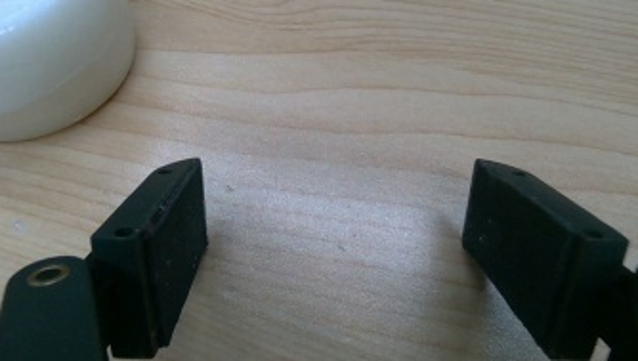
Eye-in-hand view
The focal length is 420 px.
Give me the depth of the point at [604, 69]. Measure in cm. 13.8
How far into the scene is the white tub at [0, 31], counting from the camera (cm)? 8.9
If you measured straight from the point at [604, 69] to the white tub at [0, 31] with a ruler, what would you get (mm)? 172
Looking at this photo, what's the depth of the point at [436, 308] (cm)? 10.0
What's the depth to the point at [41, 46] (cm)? 9.3
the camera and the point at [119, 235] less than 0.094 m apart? Yes.
